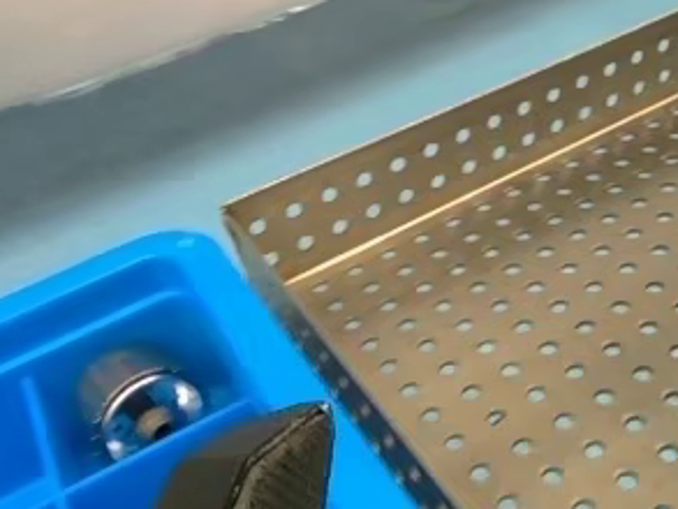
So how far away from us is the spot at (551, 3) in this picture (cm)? 55.7 cm
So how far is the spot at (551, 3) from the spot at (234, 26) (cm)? 22.2 cm
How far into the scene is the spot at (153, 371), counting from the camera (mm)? 292 mm
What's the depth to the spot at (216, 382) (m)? 0.306 m
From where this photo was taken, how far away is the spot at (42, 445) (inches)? 10.3 in
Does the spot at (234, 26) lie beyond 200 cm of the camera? no
